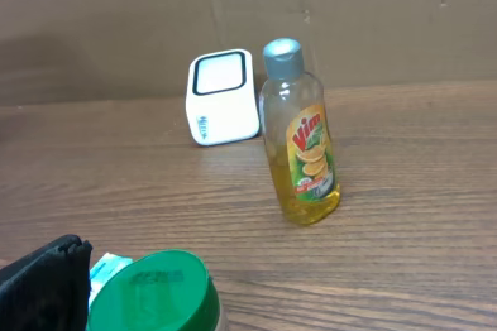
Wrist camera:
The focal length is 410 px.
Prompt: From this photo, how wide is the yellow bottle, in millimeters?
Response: 55 mm

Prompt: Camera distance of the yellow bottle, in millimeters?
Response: 330 mm

